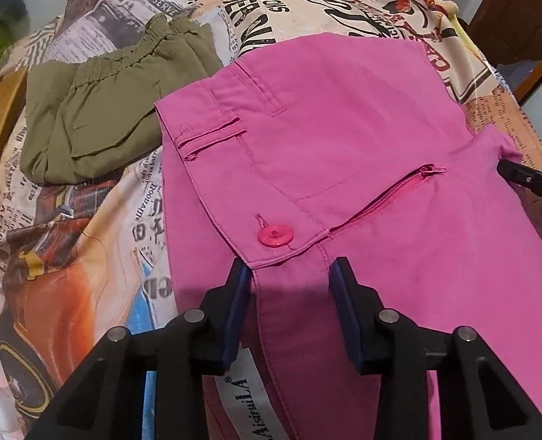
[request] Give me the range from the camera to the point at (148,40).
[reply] Its depth is about 25.0 cm.
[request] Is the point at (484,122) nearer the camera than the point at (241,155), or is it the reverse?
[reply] The point at (241,155) is closer to the camera.
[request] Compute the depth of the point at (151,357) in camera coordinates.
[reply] The point at (151,357) sits about 6.8 cm away.
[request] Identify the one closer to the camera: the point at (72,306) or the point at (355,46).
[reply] It looks like the point at (72,306) is nearer.
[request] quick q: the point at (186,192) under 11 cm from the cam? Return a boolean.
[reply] False
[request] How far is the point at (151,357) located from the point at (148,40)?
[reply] Just about 34.0 cm.
